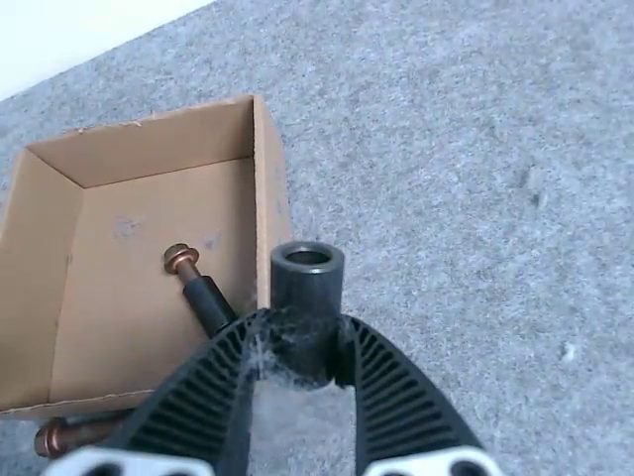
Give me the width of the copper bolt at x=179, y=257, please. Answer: approx. 1.8cm
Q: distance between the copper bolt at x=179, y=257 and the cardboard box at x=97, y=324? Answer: approx. 6.4cm
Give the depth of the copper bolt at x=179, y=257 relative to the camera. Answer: approx. 25.8cm
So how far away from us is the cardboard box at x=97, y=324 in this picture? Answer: approx. 26.4cm
